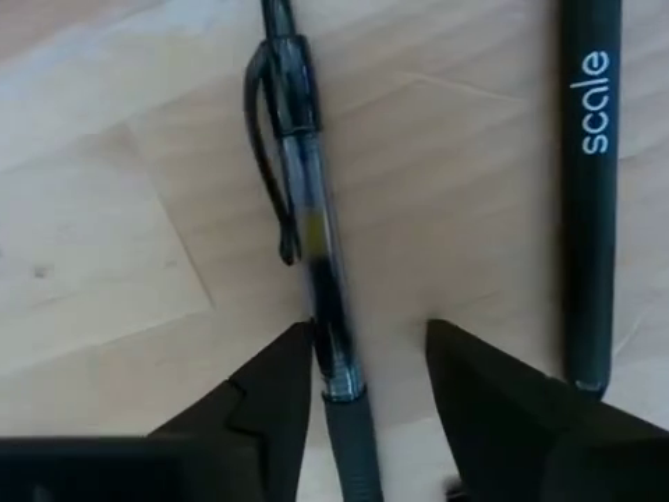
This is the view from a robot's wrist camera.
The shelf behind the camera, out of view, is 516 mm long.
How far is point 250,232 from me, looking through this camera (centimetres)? ~8.8 centimeters
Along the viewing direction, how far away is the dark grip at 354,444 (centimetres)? ~9.6 centimeters
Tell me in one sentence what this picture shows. Two dark gripper fingers reach over a pale wooden surface where a pen with a clear barrel and a dark pen-like object lie.
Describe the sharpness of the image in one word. Blurry
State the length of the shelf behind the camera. 516 mm
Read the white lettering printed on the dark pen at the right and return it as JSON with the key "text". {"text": "scale"}
